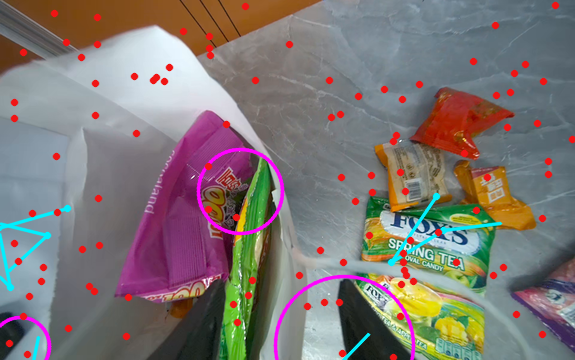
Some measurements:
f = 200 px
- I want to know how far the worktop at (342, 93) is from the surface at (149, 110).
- approximately 29.4 cm
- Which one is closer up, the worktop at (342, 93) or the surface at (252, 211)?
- the surface at (252, 211)
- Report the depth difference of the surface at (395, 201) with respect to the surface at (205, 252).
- approximately 11.3 cm
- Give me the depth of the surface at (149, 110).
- approximately 14.6 cm
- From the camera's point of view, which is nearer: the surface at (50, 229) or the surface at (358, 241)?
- the surface at (50, 229)
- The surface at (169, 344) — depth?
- approximately 6.0 cm
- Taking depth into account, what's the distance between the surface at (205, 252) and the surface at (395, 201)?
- approximately 22.7 cm
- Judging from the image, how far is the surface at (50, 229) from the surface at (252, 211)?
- approximately 11.5 cm
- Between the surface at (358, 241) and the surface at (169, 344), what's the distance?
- approximately 26.6 cm
